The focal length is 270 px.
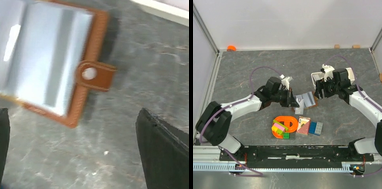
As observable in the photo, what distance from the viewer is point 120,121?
253 mm

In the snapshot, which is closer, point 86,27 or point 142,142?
point 142,142

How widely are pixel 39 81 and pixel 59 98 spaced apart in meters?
0.025

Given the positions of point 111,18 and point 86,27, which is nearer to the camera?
point 86,27

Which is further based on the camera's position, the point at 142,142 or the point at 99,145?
the point at 99,145

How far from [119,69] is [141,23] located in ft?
0.146

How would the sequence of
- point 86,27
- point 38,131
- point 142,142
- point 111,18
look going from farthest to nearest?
point 38,131
point 111,18
point 86,27
point 142,142

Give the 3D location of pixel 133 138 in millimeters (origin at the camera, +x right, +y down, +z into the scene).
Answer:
(35, 40, 253)

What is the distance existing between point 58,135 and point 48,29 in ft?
0.332

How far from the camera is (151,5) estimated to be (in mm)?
179

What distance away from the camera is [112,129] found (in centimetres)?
25.5

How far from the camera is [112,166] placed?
259mm

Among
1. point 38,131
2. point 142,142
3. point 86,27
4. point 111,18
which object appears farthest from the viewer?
point 38,131

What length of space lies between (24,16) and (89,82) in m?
0.090

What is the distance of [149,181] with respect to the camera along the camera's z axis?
0.412 feet

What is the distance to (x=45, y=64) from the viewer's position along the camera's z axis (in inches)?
9.41

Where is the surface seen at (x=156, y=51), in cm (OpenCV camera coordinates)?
(5.4, -3.8, 24.0)

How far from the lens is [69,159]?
0.265m

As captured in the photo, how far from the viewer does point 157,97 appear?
0.245 m

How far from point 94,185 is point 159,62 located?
13.0 cm

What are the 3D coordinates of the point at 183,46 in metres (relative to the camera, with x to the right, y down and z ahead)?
(0.075, -0.041, 0.237)

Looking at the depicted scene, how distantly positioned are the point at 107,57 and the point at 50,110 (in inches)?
2.74

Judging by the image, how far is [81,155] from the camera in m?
0.262
